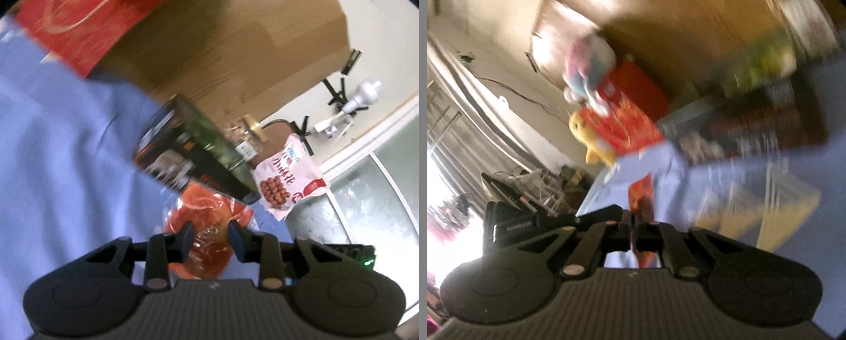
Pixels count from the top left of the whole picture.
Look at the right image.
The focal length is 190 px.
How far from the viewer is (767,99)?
123 mm

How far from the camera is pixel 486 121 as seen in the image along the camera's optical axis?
856 millimetres

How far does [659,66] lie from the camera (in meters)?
0.431

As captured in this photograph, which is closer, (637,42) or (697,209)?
(697,209)

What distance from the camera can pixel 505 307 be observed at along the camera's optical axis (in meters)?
0.035

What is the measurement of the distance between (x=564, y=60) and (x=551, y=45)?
0.075m

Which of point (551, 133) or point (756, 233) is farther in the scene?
point (551, 133)

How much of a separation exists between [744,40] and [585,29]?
393 mm

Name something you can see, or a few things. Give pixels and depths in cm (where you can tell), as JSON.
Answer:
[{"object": "blown-out window", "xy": [443, 235]}, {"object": "dark box", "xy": [767, 126], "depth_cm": 14.1}, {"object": "plush toys", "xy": [589, 70], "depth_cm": 37.7}]

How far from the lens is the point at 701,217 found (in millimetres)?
197

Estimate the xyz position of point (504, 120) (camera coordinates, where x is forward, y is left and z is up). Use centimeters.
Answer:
(85.3, 66.9, 25.0)

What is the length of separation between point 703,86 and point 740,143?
0.150 metres

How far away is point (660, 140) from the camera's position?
452 mm

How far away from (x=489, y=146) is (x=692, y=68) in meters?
2.074

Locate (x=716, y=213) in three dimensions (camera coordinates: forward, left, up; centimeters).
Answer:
(18.3, -8.8, -4.7)

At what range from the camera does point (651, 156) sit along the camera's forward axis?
1.392 ft

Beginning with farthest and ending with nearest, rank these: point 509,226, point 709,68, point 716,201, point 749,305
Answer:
1. point 709,68
2. point 716,201
3. point 509,226
4. point 749,305

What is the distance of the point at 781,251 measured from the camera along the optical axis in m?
0.101
